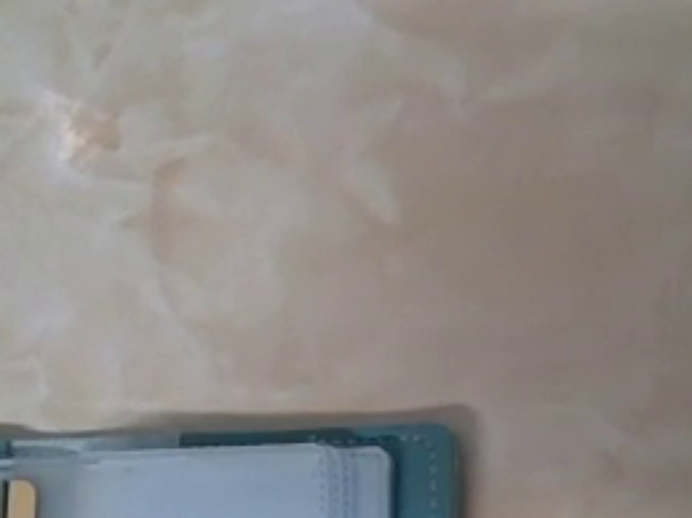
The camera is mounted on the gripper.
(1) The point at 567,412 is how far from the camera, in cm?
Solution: 18.0cm.
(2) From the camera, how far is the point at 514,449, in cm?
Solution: 18.3cm.
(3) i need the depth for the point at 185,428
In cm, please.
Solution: 21.5cm.
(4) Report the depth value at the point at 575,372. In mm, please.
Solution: 181mm.
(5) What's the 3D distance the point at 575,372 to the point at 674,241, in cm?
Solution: 2.9cm.
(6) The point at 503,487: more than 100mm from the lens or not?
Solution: Yes.
